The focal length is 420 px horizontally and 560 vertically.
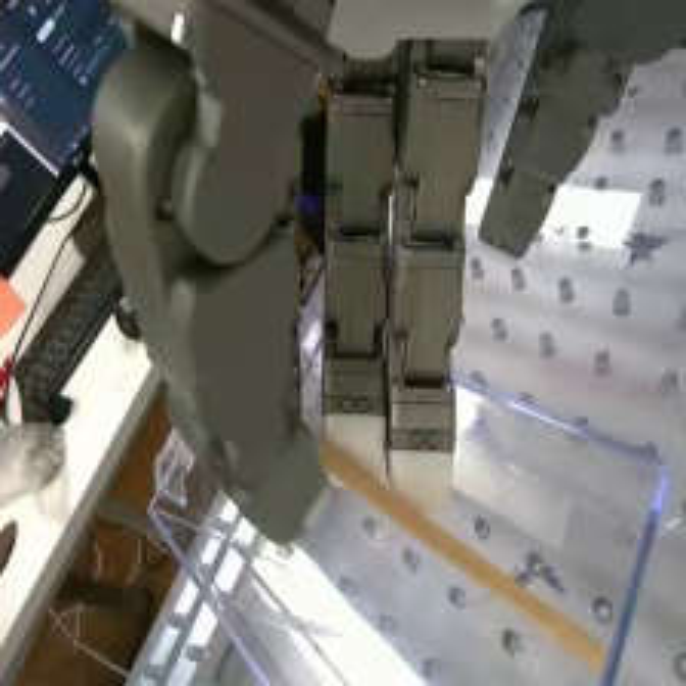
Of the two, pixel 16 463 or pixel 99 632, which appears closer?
pixel 16 463

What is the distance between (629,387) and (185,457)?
0.208 metres

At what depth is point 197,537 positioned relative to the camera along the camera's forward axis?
232mm

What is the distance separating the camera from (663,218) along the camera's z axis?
7.53 inches

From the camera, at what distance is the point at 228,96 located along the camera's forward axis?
65mm

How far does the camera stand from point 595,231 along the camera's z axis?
8.18 inches

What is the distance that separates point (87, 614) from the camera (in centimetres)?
150.6

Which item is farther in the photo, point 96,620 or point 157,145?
point 96,620

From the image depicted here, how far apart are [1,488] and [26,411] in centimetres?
18.6

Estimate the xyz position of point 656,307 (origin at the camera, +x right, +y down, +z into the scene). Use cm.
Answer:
(13.3, -1.1, 17.9)

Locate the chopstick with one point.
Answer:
(482, 571)

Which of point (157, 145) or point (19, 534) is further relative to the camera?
point (19, 534)

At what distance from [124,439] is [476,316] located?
44.6 centimetres

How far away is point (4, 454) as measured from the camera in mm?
487

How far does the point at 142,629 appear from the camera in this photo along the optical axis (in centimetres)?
137.7

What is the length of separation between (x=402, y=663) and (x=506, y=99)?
26.7 centimetres

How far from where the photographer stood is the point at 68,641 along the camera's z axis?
4.736 ft

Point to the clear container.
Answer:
[644,528]

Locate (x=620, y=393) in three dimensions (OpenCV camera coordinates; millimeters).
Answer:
(114, 16, 174)
